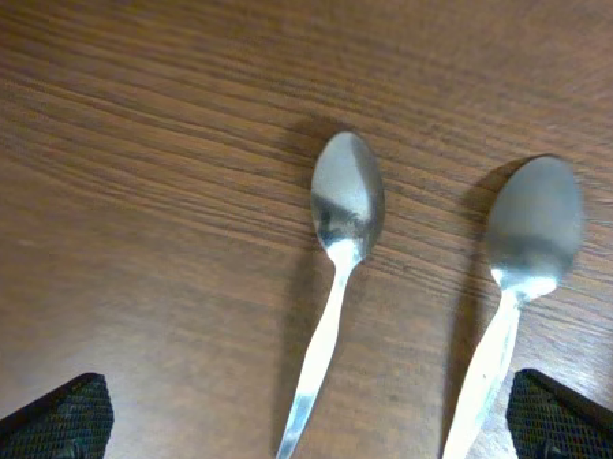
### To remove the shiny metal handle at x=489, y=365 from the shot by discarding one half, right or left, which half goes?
right

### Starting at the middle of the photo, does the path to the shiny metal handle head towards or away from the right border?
towards

